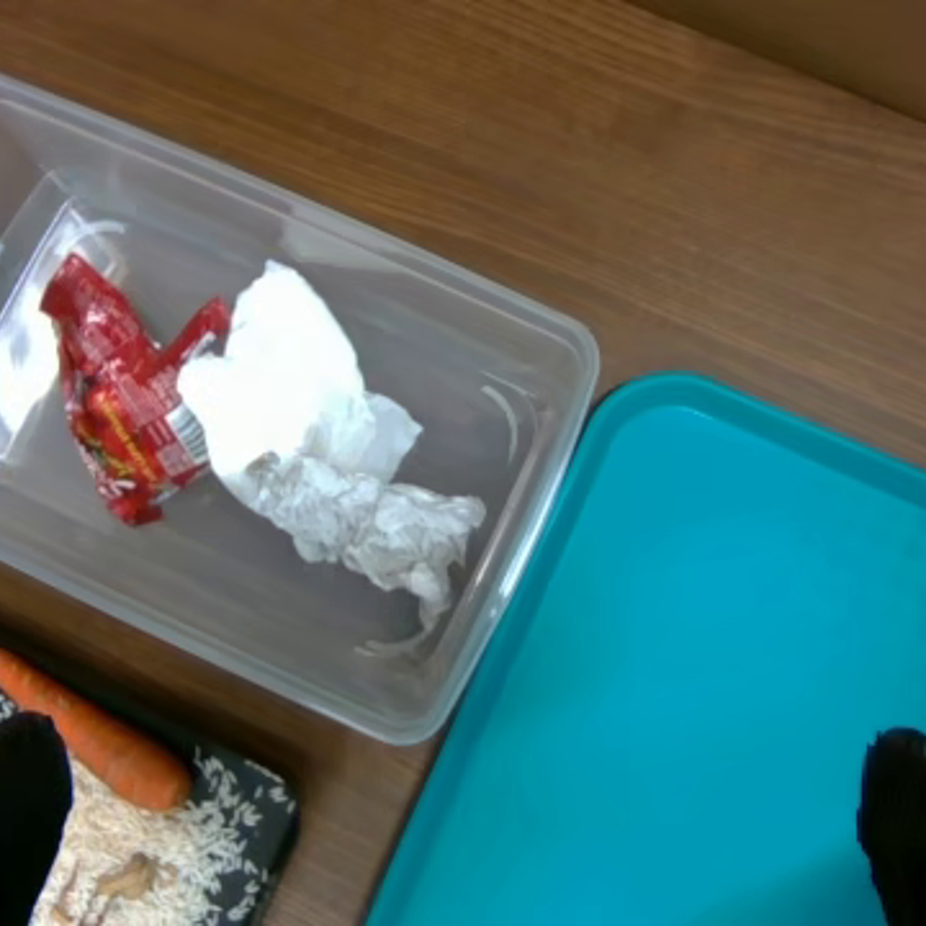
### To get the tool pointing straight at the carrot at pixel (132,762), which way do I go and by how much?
left 16.1 cm; down 23.0 cm

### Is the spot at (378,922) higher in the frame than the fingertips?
no

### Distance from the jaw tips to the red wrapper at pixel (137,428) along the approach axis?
30.3 cm

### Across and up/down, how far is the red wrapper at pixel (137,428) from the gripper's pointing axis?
left 16.3 cm; down 9.1 cm

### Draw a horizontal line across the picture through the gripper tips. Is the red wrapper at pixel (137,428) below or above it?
above

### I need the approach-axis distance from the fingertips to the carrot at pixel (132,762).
22.3 cm

